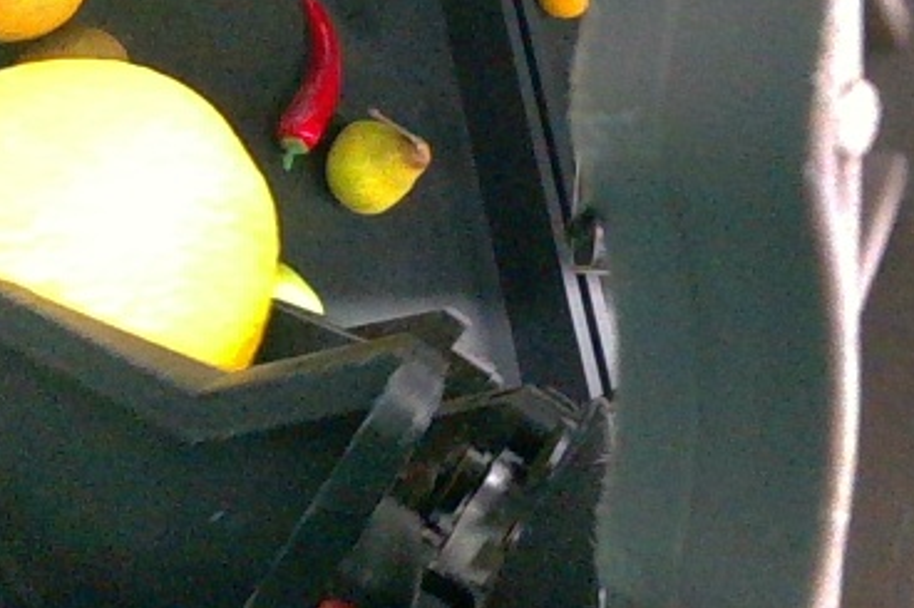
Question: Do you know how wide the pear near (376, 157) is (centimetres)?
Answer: 6 centimetres.

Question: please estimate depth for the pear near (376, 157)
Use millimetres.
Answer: 730 millimetres.

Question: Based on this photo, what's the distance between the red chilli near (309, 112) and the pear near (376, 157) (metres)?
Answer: 0.06 metres.

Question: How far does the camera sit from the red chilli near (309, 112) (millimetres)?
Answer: 719 millimetres.

